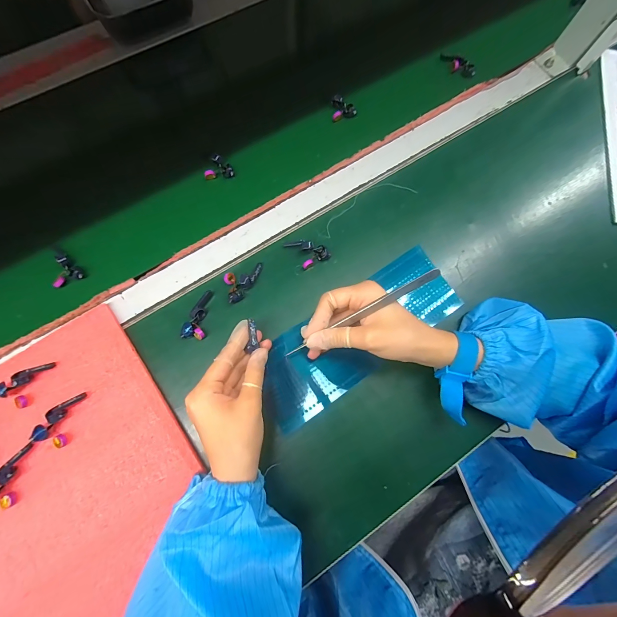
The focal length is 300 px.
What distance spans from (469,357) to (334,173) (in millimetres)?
260

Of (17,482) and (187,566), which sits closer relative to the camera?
(187,566)

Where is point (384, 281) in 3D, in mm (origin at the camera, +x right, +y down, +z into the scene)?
(86, -30, 341)

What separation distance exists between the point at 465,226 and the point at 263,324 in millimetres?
266

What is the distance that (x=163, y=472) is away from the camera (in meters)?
0.28

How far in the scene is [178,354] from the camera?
0.31 meters

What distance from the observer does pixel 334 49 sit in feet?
3.57

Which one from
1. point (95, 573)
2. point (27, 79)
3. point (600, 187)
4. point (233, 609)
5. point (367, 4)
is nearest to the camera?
point (233, 609)

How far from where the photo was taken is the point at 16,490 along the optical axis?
26.8 cm

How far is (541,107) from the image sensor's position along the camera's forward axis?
1.348 ft

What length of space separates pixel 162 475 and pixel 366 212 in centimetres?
34.8

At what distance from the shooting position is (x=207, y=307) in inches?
12.75

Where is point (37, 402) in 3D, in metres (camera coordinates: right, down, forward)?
(-0.257, 0.090, 0.285)

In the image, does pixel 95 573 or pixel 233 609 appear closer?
pixel 233 609

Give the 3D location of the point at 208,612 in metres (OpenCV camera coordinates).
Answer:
(-0.065, 0.199, 0.197)

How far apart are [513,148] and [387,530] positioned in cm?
51.3

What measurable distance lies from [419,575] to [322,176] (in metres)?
0.42

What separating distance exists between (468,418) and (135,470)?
32.1 centimetres

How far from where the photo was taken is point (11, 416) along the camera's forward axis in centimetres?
28.0

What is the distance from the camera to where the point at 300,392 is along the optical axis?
315mm

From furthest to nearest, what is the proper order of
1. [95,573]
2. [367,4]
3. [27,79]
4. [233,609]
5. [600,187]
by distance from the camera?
[367,4]
[27,79]
[600,187]
[95,573]
[233,609]

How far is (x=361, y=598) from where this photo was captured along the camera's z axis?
0.921 ft
